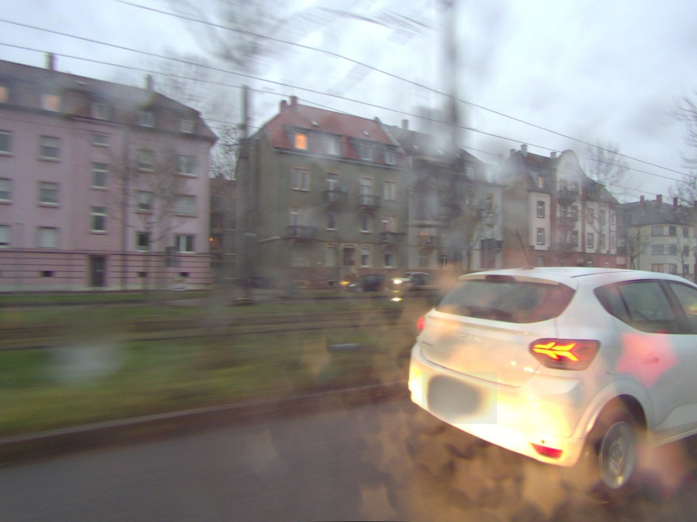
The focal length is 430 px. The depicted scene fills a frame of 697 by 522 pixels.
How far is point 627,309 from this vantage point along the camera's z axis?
3.02 meters

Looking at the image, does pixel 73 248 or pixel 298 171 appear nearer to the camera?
pixel 73 248

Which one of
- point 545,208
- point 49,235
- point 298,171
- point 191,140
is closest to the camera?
point 191,140

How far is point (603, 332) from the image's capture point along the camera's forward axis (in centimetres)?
276

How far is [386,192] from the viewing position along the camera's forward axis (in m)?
44.8

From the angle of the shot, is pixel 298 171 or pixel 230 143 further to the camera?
pixel 298 171

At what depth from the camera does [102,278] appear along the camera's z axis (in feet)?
107

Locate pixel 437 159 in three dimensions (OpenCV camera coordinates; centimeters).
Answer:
(134, -147, 645)

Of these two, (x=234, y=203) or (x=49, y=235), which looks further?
(x=49, y=235)

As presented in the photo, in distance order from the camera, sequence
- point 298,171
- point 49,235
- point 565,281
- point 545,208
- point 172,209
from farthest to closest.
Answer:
point 545,208
point 298,171
point 172,209
point 49,235
point 565,281

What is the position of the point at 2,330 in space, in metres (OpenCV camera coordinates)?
(-6.72, 1.30, 8.58)

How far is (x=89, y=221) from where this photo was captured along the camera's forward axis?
32.1m

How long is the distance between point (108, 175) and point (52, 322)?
26.3 m

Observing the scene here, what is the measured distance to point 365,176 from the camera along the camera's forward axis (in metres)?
43.6

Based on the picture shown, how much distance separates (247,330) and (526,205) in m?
54.3

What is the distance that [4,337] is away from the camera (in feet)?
25.2

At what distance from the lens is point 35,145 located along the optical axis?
1210 inches

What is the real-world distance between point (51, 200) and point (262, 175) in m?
17.4

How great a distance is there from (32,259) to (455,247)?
3355 centimetres

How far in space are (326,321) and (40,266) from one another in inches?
1159

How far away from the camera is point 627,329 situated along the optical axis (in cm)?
296

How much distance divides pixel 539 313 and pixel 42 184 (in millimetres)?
36727

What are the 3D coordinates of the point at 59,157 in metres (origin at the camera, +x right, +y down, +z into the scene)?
(-20.57, -7.12, 31.38)
